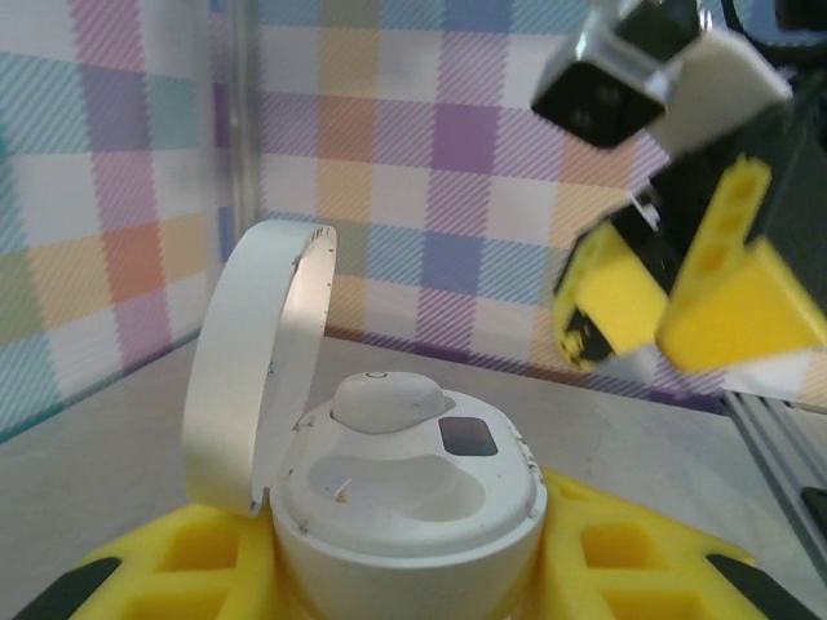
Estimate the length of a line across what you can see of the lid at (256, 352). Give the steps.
Actual size ~ 4.0 cm
Edge pixels: (218, 506), (289, 221)
Size in the image = sqrt((289 - 218)**2 + (506 - 221)**2) = 294 px
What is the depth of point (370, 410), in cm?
8.7
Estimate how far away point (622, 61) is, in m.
0.17
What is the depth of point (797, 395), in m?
0.67
